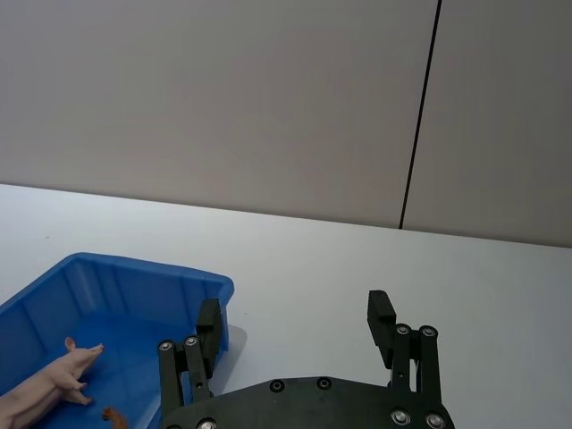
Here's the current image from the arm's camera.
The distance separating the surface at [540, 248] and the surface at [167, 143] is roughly 56.8 cm.
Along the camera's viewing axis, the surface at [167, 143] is 55.8 cm out.
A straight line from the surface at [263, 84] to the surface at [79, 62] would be 28.6 cm long.
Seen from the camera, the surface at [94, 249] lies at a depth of 48.8 cm.
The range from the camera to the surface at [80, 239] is 51.1 cm.
